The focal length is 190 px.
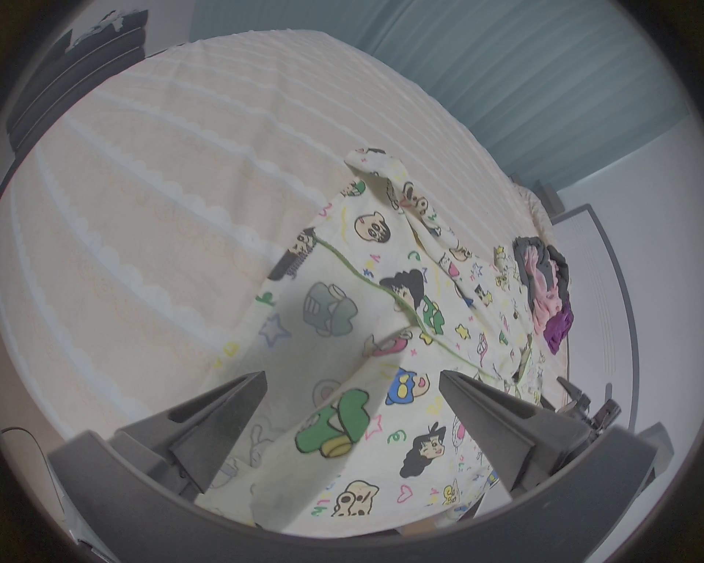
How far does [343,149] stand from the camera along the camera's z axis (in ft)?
0.725

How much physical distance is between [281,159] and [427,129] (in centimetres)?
46.9

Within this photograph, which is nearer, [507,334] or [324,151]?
[324,151]

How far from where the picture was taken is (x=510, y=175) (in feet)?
3.752

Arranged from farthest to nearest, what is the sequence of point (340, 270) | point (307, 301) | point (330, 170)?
point (330, 170) → point (340, 270) → point (307, 301)

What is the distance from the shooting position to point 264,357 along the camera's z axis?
0.116 m

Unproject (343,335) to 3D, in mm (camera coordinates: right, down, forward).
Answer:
(-6, 43, 148)

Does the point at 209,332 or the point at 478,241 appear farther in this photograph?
the point at 478,241

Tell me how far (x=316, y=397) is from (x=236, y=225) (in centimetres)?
14.5

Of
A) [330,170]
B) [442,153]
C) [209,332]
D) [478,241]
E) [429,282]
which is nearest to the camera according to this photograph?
[209,332]

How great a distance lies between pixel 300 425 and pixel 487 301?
0.318 meters

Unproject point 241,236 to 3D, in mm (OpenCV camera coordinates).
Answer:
(-87, -36, 136)

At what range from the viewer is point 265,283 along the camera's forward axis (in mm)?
135

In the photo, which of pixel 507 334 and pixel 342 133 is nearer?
pixel 342 133

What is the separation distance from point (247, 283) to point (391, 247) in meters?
0.144

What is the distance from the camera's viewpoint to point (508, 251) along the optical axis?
41.2 centimetres

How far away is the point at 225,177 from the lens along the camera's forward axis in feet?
0.459

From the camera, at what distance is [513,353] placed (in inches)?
10.25

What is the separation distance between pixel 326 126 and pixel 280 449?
35.5 cm

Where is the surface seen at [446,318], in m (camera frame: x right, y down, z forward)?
(0.116, 0.046, 0.215)

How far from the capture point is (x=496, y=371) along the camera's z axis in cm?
23.4

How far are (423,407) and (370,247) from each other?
0.170m

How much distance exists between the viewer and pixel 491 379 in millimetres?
225
